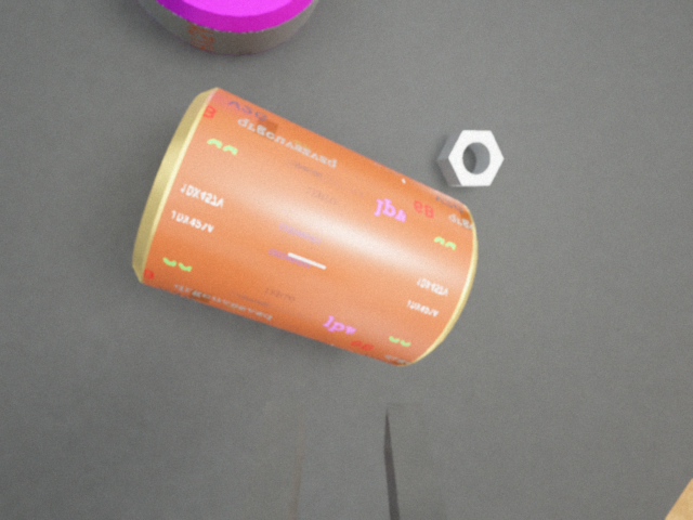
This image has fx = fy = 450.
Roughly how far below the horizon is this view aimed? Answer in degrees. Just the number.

73

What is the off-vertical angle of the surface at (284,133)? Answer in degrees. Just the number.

39

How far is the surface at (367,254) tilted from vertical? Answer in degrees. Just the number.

87

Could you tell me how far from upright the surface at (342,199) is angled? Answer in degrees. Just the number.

67

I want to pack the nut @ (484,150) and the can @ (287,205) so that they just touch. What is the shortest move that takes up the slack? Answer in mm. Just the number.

24

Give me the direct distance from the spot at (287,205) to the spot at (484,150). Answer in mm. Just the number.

128

